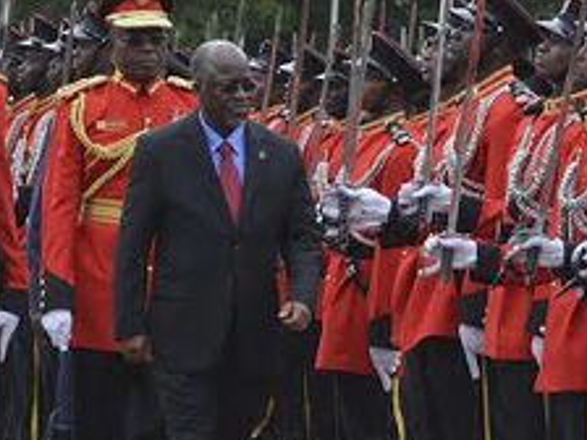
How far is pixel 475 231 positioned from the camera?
15498 mm

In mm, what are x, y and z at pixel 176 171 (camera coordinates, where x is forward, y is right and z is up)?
(14739, -397, 165)

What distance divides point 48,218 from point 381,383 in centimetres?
186

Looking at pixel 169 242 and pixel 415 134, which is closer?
pixel 169 242

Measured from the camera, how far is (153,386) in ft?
49.9

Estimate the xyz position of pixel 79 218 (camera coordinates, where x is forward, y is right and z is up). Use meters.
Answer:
(15.64, -0.77, 0.00)

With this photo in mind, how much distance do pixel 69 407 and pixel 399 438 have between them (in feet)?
4.95

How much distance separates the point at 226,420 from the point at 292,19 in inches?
1243

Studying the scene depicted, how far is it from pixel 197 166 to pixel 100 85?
118 cm

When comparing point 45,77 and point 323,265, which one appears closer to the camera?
point 323,265

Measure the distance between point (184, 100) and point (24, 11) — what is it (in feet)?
96.1

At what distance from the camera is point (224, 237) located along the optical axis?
14.7m

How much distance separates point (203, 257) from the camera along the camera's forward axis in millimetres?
14708

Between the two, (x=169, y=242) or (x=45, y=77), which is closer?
(x=169, y=242)

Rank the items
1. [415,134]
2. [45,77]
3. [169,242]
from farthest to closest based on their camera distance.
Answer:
[45,77] > [415,134] > [169,242]

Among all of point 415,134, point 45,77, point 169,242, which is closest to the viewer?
point 169,242

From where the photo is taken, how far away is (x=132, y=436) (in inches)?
609

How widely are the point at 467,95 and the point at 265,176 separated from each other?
3.35 ft

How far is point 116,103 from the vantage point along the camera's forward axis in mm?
15774

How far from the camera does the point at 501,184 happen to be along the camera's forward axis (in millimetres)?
15483

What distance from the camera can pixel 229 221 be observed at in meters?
14.8

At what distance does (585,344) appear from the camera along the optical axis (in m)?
14.3

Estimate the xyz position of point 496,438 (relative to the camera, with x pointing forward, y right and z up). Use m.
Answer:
(15.16, 0.71, -0.77)
